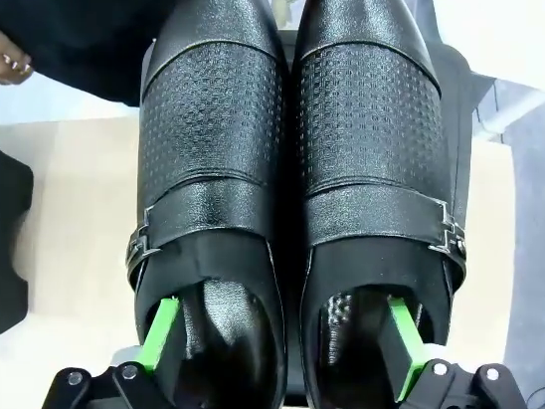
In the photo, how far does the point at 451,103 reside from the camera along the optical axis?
0.650ft

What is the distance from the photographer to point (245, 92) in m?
0.148

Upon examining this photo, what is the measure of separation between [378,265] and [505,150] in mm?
280

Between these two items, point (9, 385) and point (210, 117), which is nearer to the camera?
point (210, 117)

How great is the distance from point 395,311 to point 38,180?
0.376 m

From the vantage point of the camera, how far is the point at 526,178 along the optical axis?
1081 mm

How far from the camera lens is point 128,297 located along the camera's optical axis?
311mm

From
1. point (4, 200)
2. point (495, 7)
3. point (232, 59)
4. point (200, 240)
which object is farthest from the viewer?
point (495, 7)

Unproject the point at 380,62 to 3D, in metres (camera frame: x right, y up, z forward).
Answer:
(0.047, 0.062, 0.145)

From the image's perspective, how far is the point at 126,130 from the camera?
1.092 feet

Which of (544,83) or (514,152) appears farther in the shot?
(514,152)

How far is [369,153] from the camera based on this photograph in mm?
135

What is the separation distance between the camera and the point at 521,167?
108.7 cm

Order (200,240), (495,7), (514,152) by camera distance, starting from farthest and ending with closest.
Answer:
(514,152) → (495,7) → (200,240)

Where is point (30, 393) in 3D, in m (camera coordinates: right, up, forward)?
(-0.279, -0.217, 0.307)

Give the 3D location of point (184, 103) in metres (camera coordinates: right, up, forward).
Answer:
(-0.037, 0.043, 0.147)

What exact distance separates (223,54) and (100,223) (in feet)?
0.786

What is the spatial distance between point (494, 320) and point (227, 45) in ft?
1.060

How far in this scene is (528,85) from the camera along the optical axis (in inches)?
11.78

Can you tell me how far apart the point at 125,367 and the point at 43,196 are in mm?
322

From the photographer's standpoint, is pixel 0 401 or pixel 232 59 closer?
pixel 232 59

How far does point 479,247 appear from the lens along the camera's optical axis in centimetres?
29.2

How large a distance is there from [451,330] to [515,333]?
1.087 metres
